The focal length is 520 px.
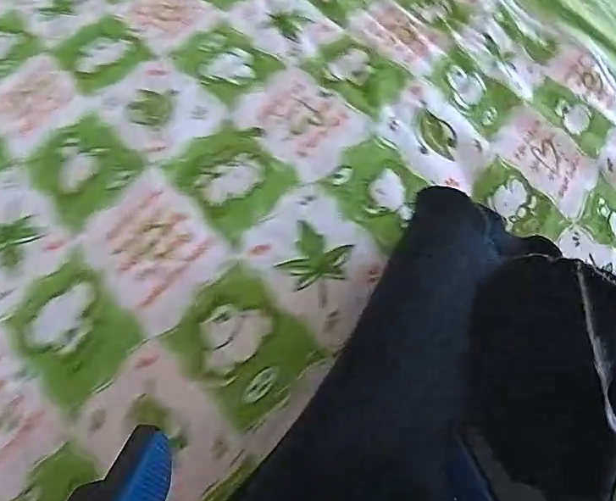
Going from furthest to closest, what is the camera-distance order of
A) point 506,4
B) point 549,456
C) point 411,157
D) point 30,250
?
1. point 506,4
2. point 411,157
3. point 30,250
4. point 549,456

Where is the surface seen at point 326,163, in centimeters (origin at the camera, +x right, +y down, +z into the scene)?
(0.8, -3.6, 21.3)

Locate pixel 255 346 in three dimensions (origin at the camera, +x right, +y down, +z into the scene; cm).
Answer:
(-1.8, 3.2, 17.4)

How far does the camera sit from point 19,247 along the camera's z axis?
0.578 ft

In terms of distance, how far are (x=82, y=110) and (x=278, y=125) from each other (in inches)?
3.40

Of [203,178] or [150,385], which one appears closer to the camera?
[150,385]

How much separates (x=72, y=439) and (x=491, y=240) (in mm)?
160

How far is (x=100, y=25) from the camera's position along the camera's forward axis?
225mm

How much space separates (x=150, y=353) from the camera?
0.167 metres

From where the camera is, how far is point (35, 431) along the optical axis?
14.4 cm

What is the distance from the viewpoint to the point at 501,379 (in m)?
0.153

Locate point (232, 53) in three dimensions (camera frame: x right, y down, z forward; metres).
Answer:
(-0.036, -0.095, 0.236)

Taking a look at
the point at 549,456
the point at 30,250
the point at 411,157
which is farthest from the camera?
the point at 411,157

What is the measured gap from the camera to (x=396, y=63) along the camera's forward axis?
0.247m

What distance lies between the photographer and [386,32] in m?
0.257

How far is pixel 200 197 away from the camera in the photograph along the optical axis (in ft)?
0.650

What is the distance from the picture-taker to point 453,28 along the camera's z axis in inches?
10.49

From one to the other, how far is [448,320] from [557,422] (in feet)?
0.160

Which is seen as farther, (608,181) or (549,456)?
(608,181)

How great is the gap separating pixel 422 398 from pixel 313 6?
0.208 meters

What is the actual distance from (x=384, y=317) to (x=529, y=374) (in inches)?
1.98

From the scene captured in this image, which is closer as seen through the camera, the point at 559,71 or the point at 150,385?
the point at 150,385
